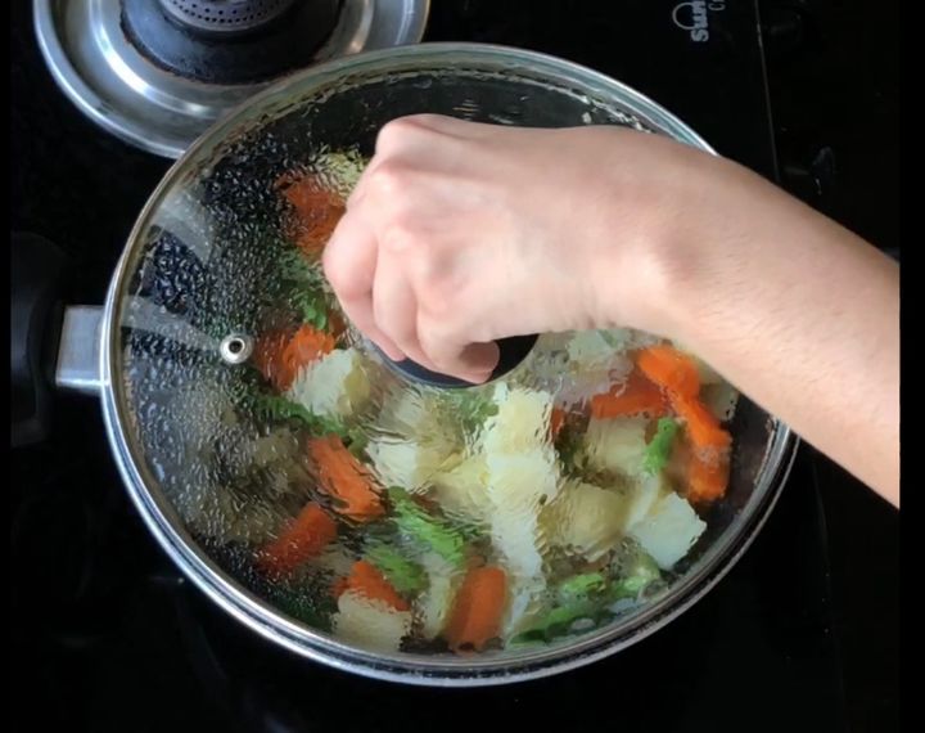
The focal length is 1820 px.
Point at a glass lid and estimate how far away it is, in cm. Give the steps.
Position in the image: (380, 441)
Edges: (159, 189), (653, 606)
Size in pixels = √((653 − 159)² + (606 − 189)²) = 646 px
True size ≈ 26.0 cm
Distance from the camera = focal length × true size ÷ size in pixels = 1820 × 26.0 ÷ 646 = 73.3 cm
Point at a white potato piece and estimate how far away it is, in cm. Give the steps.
Position in the image: (332, 385)
Edges: (290, 399), (365, 373)
Size in pixels = √((365 − 290)² + (399 − 373)²) = 79 px
True size ≈ 3.2 cm
Distance from the camera = focal length × true size ÷ size in pixels = 1820 × 3.2 ÷ 79 = 73.7 cm
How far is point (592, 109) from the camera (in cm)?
77.4
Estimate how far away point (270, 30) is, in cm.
80.2
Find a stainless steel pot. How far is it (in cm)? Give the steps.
Position in the image: (220, 301)
Edges: (153, 193), (703, 594)
Size in pixels = √((703 − 153)² + (594 − 193)²) = 681 px
True size ≈ 27.9 cm
Distance from the camera = focal length × true size ÷ size in pixels = 1820 × 27.9 ÷ 681 = 74.6 cm
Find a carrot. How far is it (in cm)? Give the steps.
Position in the image: (311, 211)
Edges: (301, 172), (320, 252)
Size in pixels = √((320 − 301)² + (252 − 172)²) = 82 px
True size ≈ 3.4 cm
Distance from the camera = focal length × true size ÷ size in pixels = 1820 × 3.4 ÷ 82 = 75.5 cm
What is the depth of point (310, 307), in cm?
74.8
